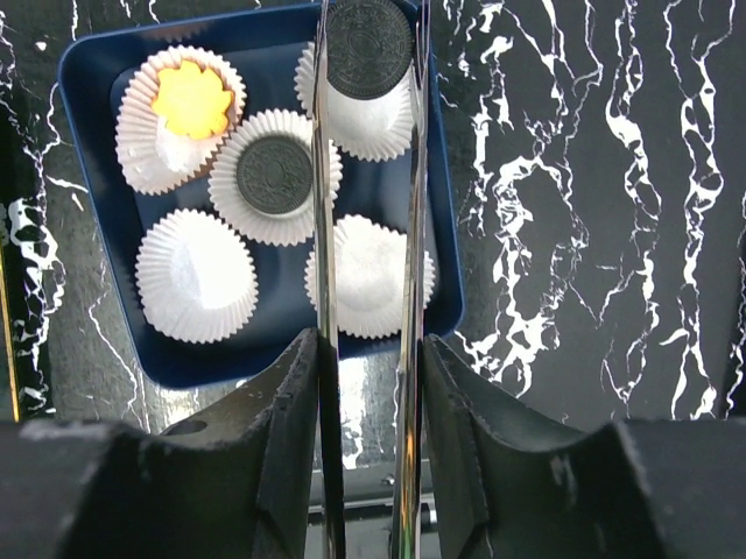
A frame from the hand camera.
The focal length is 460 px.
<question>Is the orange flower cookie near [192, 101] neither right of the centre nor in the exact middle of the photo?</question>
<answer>yes</answer>
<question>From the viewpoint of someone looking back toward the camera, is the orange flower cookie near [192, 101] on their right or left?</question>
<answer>right</answer>
